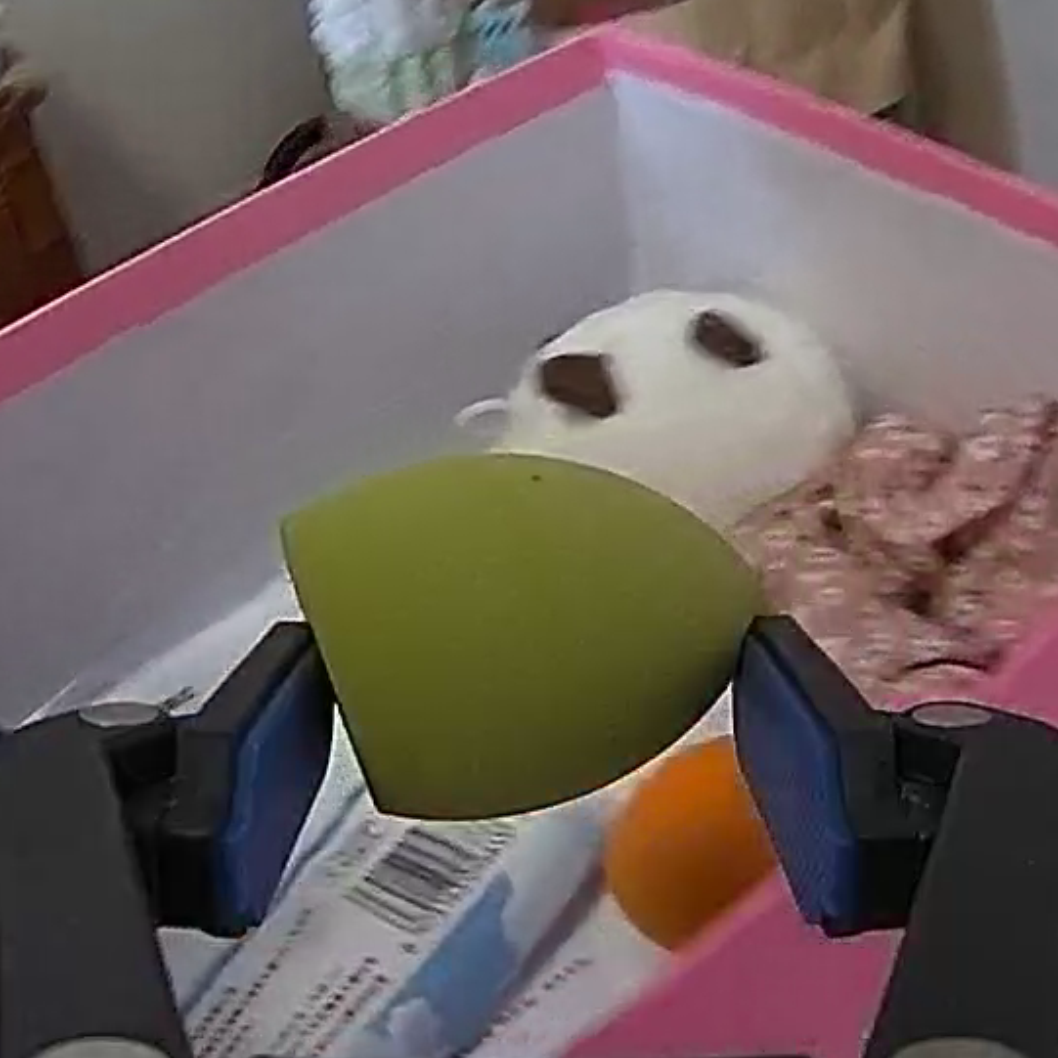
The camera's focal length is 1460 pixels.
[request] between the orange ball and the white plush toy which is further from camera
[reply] the white plush toy
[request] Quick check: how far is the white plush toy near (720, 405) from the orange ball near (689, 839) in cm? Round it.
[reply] about 10 cm
